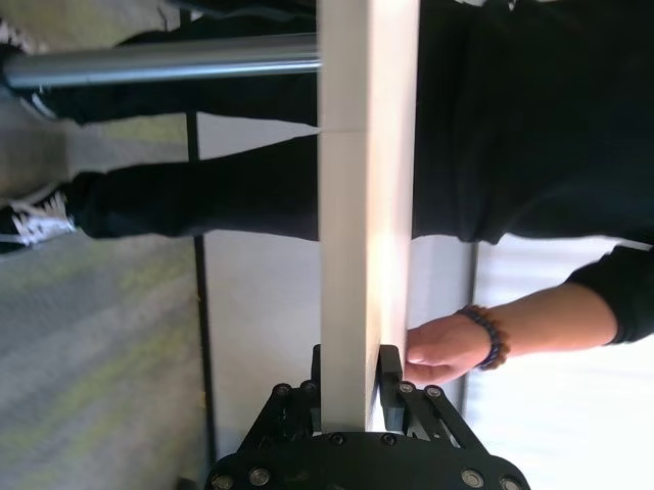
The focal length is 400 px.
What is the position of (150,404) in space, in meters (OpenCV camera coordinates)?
(-0.566, 0.506, 1.284)

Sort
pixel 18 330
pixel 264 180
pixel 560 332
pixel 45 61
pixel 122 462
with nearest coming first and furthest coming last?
pixel 45 61 < pixel 560 332 < pixel 264 180 < pixel 18 330 < pixel 122 462

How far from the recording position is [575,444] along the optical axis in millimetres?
1320

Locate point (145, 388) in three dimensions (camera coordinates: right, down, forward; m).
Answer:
(-0.570, 0.444, 1.258)

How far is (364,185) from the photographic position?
119mm

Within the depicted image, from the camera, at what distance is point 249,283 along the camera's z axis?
4.879 feet

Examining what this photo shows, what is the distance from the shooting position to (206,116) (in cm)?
141.7

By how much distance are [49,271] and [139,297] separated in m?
0.327

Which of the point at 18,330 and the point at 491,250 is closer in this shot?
the point at 18,330

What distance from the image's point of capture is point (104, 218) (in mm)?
789

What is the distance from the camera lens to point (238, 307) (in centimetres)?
151.7

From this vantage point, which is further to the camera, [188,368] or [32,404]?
[188,368]

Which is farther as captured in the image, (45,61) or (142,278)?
(142,278)

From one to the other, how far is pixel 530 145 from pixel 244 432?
5.073ft

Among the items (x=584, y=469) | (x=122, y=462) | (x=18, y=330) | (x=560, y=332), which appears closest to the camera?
(x=560, y=332)

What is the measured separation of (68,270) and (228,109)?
1.932 feet

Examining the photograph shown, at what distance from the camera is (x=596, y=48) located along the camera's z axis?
18.13 inches

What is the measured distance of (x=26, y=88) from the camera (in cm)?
37.4

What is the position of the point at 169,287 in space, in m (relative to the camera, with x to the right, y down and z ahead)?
(-0.532, 0.136, 1.356)

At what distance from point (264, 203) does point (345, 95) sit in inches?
23.54

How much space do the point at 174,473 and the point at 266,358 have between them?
510 mm

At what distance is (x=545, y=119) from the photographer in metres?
0.482

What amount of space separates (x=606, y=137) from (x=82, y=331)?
1.136 m
